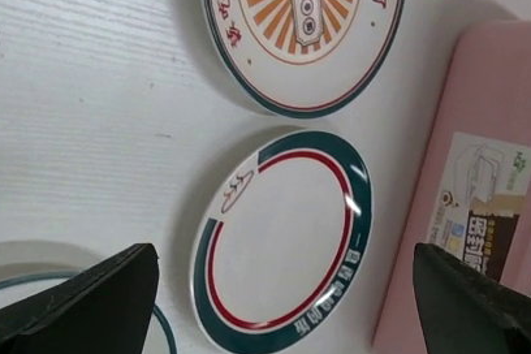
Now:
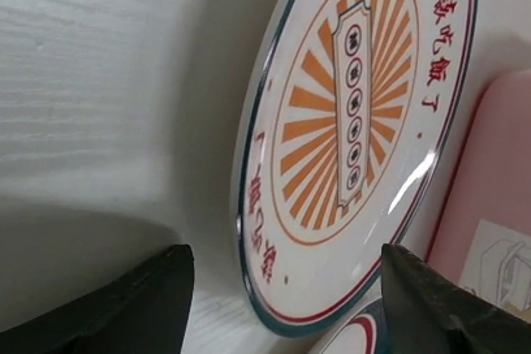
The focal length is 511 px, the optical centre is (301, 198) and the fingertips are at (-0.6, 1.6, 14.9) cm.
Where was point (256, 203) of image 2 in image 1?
out of view
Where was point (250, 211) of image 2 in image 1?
out of view
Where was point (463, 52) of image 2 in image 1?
out of view
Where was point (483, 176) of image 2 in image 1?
[457, 98]
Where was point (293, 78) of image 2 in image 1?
out of view
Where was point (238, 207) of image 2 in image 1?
out of view
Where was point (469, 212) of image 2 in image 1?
[447, 129]
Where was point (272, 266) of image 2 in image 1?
[237, 41]
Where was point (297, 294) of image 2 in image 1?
[259, 79]
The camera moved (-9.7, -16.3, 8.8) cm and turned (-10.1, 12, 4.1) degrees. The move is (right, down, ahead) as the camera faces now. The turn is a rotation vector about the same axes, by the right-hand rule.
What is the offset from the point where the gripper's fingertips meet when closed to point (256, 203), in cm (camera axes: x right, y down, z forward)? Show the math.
Match in image 1: out of view, so can't triangulate
Depth: about 15.9 cm
Right of the camera = (x - centre x) * depth / focal length = (256 - 301) * 15.9 / 511 = -1.4 cm
Down from the camera = (y - centre y) * depth / focal length = (203 - 198) * 15.9 / 511 = 0.2 cm
From the fingertips = (right, down, depth) - fingertips = (-1.4, 0.2, 15.9) - (-0.6, 1.6, 14.9) = (-0.8, -1.4, 1.0) cm
Between the fingers? no
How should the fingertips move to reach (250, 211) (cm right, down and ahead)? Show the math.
Match in image 1: out of view, so can't triangulate
Depth: about 15.3 cm
Right of the camera = (x - centre x) * depth / focal length = (250 - 301) * 15.3 / 511 = -1.5 cm
Down from the camera = (y - centre y) * depth / focal length = (211 - 198) * 15.3 / 511 = 0.4 cm
From the fingertips = (right, down, depth) - fingertips = (-1.5, 0.4, 15.3) - (-0.6, 1.6, 14.9) = (-0.9, -1.2, 0.4) cm
Between the fingers? maybe
